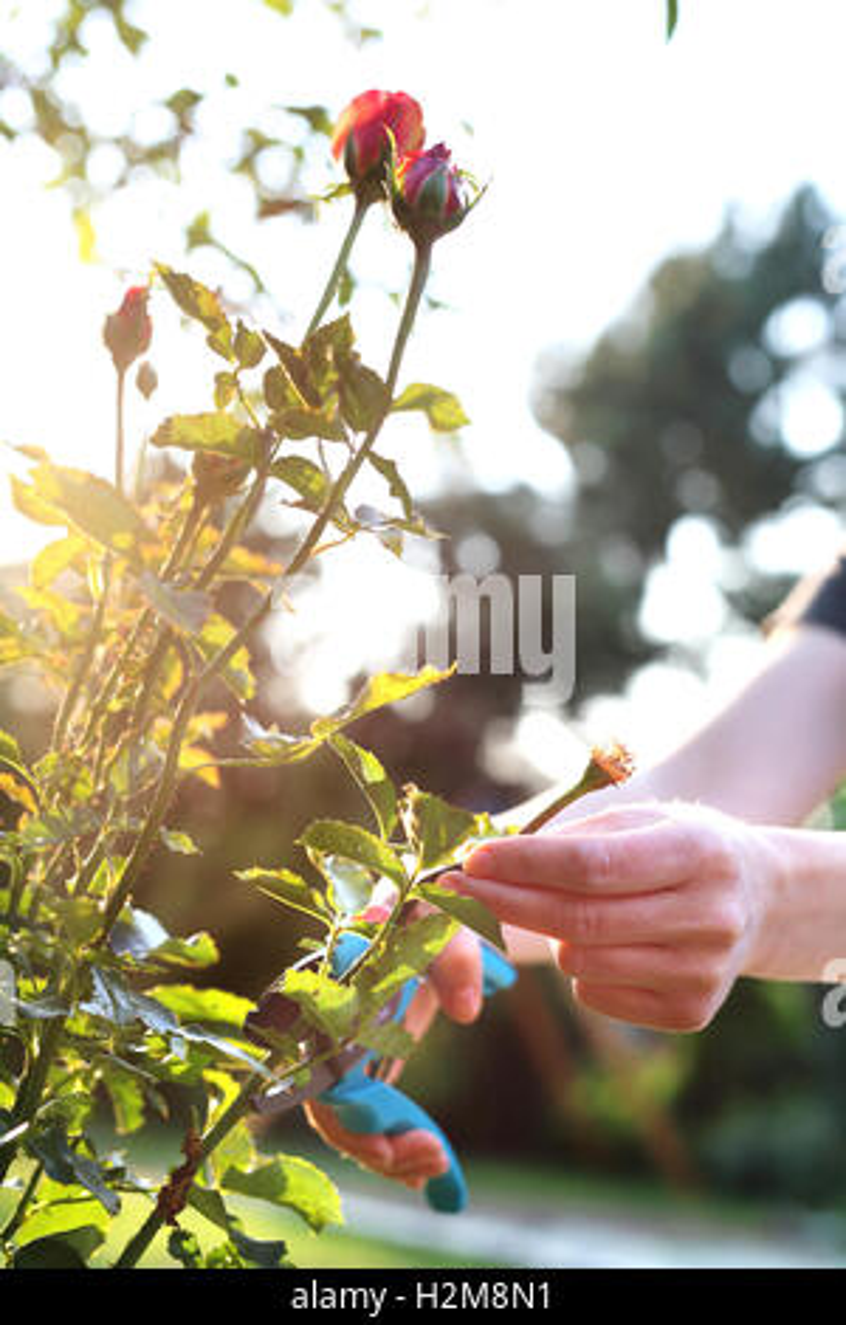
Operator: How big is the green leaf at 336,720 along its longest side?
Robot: roughly 83 mm
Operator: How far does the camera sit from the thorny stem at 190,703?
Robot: roughly 840 mm
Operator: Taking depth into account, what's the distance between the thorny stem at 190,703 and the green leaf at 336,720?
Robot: roughly 55 mm
